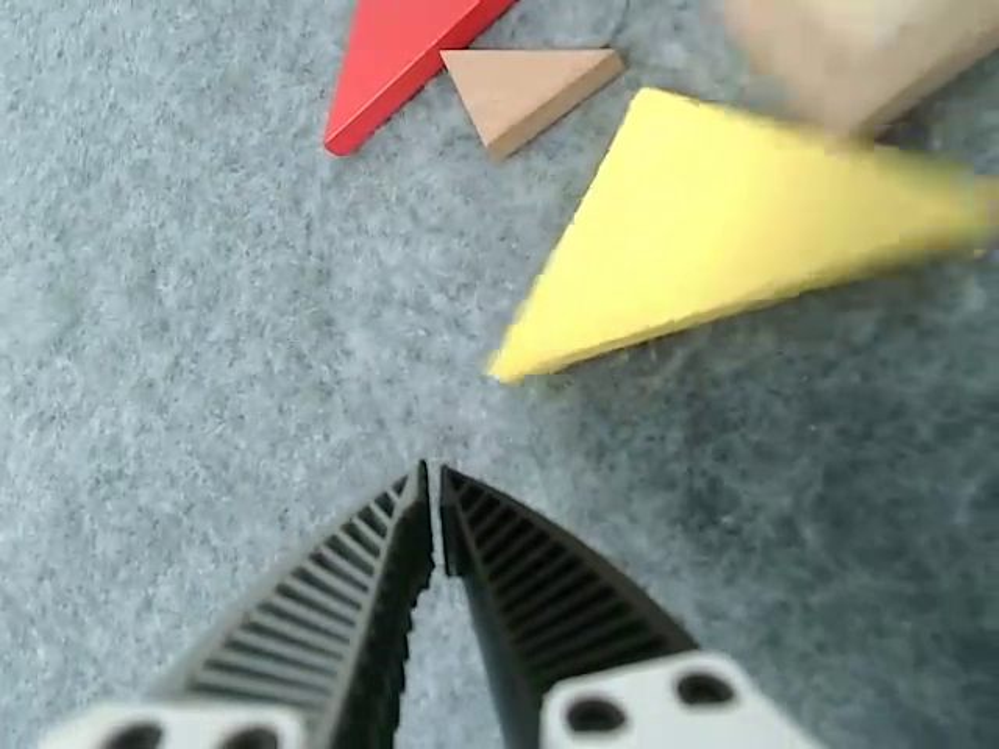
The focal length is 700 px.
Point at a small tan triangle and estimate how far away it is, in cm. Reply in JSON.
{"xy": [515, 92], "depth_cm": 16.8}
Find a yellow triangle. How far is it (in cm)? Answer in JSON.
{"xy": [720, 211], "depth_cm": 13.5}
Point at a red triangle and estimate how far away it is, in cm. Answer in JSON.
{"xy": [397, 42], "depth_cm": 18.6}
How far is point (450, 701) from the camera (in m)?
0.164
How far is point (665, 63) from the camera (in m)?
0.154
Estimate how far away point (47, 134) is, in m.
0.279
